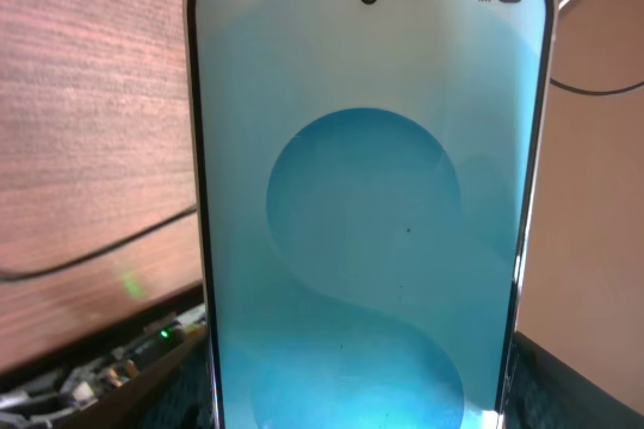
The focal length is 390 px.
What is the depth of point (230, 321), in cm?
8.8
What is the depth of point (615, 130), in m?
0.661
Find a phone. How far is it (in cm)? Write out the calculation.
Location: (366, 99)
Opposite edges: (200, 214), (528, 214)
Size in pixels = 528 - 200 = 328 px
Physical size ≈ 7.2 cm
Depth = focal length * physical size / size in pixels = 390 * 7.2 / 328 = 8.6 cm
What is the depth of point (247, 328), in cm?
8.9
